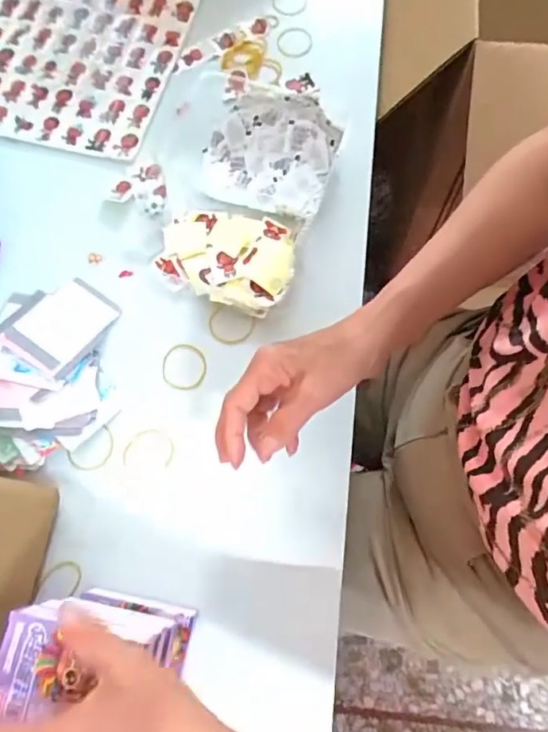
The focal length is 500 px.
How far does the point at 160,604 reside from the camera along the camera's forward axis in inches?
15.86

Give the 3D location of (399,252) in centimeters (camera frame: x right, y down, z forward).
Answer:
(18.2, -16.5, 71.9)

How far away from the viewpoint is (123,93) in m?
0.569

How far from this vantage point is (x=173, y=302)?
0.483m

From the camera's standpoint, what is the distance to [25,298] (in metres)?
0.487

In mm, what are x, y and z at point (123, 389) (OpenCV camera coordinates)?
(-138, 22, 463)

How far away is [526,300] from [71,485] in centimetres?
40.8

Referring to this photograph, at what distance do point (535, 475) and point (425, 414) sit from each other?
15.7cm

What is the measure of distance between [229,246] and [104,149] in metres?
0.194

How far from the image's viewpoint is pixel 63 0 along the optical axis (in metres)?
0.616

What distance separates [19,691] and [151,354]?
0.272m

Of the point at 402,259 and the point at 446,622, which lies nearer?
the point at 446,622

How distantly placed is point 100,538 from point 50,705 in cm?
13.6

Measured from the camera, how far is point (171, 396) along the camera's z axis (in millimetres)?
458

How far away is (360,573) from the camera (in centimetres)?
50.1

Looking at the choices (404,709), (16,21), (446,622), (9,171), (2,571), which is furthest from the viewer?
(404,709)

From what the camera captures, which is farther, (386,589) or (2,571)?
(386,589)

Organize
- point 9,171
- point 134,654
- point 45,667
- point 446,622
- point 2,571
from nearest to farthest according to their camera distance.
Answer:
point 134,654 → point 45,667 → point 2,571 → point 446,622 → point 9,171

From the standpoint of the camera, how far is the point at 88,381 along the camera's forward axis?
454 mm

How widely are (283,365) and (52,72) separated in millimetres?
484

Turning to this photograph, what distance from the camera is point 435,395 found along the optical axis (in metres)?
0.434

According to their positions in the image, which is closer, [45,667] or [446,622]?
[45,667]

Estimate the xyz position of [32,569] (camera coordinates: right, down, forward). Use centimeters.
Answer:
(-18.3, 15.5, 38.2)
